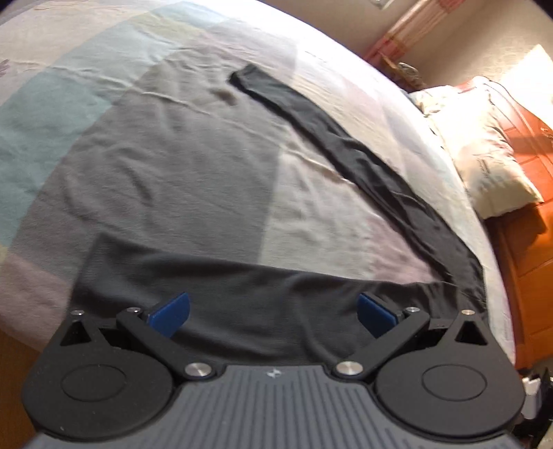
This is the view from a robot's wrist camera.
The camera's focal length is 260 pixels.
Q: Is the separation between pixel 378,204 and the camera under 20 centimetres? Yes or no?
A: no
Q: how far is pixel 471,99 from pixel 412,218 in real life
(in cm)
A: 112
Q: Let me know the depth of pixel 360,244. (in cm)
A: 35
